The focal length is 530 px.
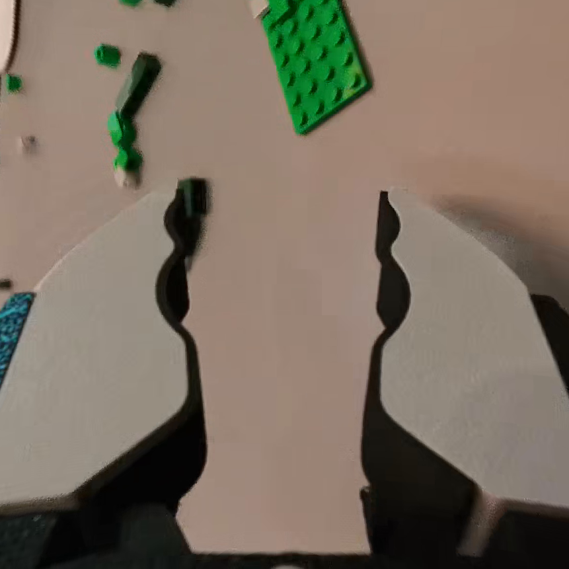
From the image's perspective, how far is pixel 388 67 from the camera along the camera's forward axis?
0.512 feet

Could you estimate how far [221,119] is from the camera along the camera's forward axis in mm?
214

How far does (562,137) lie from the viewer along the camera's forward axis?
125 millimetres

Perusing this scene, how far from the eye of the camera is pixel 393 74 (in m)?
0.155

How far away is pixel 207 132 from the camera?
22.1 cm

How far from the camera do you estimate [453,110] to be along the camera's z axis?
0.143 meters

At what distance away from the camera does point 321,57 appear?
0.556 feet

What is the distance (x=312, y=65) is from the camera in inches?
6.83

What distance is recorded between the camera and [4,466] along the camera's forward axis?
0.067 metres
